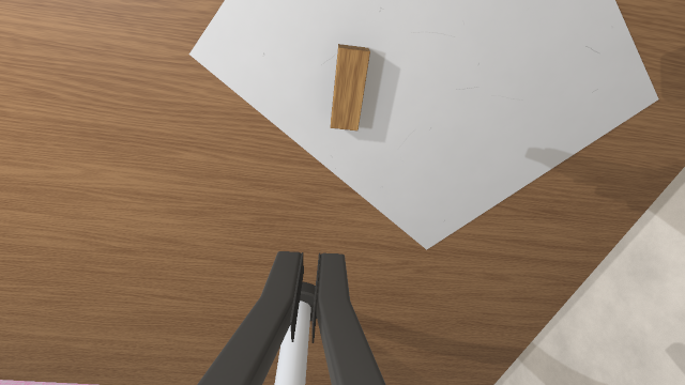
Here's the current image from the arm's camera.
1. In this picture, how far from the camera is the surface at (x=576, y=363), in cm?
60.0
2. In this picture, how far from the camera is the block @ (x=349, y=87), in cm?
33.1
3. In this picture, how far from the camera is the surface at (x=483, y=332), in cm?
63.9
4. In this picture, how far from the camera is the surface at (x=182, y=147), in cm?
39.6
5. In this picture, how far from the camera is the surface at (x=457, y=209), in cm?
45.5
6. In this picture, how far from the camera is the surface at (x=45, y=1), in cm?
30.6
